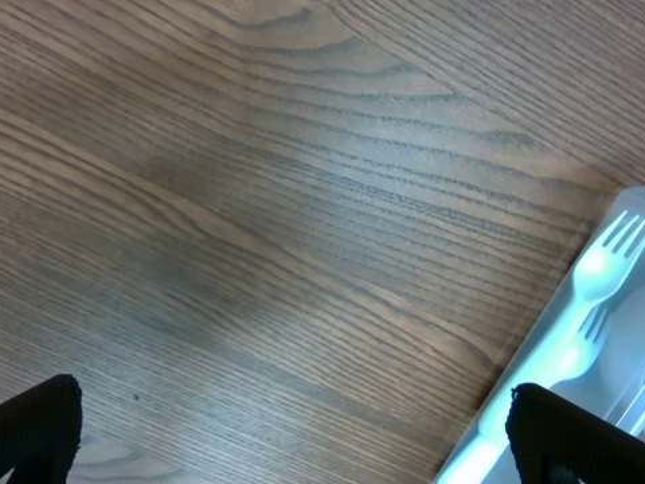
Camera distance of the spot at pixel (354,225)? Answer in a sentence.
I'd estimate 0.258 m.
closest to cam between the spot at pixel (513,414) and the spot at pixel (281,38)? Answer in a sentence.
The spot at pixel (513,414) is closer.
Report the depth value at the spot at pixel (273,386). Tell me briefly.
Close to 0.271 m.
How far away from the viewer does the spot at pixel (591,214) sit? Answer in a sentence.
I'd say 0.274 m.
